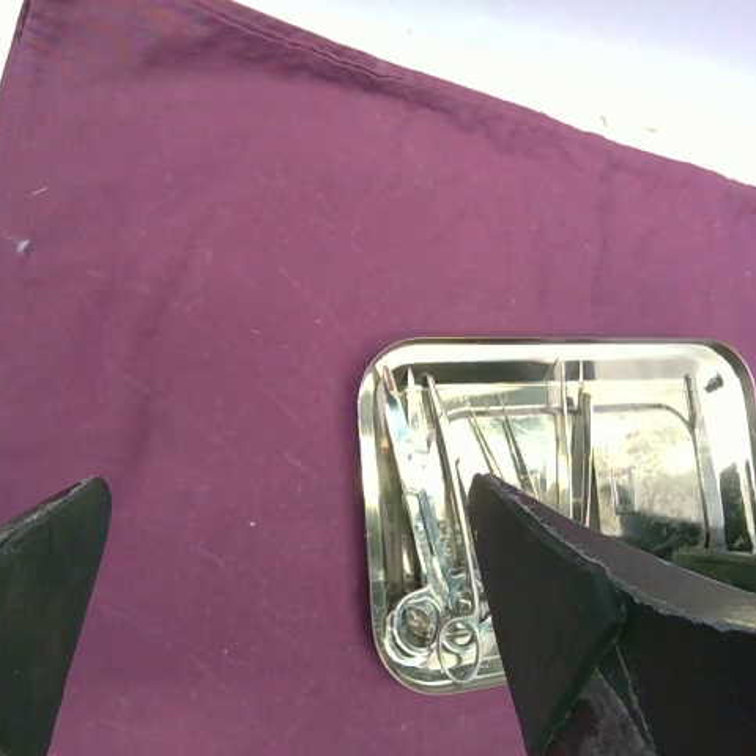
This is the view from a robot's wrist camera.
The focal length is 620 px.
Tell me how far into the scene the cloth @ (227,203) sits, measured from the camera.
A) 2.8 inches
B) 1.4 inches
C) 5.7 inches
D) 11.5 inches
D
How much lateral travel brings the tool tip in line with the cloth?
A) right 1.4 inches
B) left 1.4 inches
B
